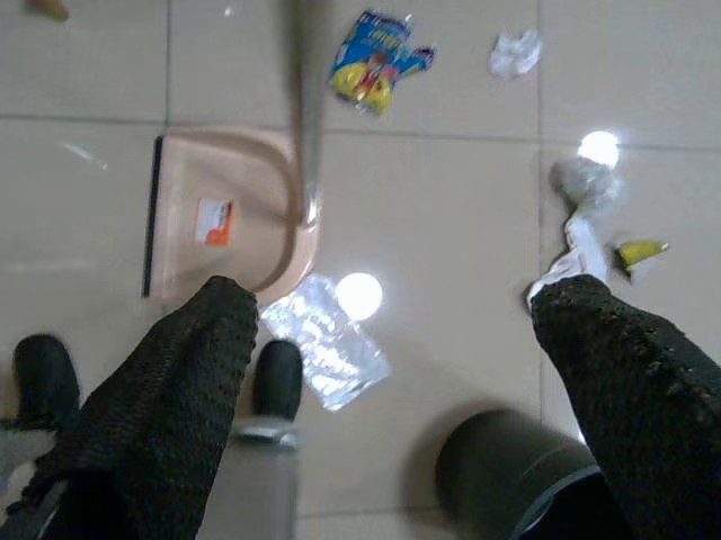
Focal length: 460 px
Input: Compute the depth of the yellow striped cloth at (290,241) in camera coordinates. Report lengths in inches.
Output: I can't find the yellow striped cloth in this picture.
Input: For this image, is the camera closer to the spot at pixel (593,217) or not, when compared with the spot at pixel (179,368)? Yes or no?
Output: no
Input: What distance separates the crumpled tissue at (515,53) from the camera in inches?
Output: around 27 inches
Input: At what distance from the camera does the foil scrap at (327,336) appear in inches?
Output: around 26 inches
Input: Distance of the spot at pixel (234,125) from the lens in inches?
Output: around 24 inches
